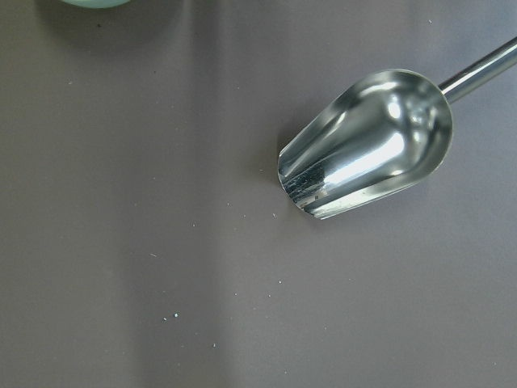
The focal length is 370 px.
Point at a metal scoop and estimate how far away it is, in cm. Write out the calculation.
Position in the image: (364, 145)
Edges: (375, 73), (435, 168)
Span in pixels = sqrt((435 - 375)^2 + (168 - 73)^2) = 112 px
Actual span: about 9.2 cm
Depth = focal length * actual span / span in pixels = 370 * 9.2 / 112 = 30.4 cm
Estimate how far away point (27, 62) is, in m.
0.339
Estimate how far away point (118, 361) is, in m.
0.352
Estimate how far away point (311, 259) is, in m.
0.347
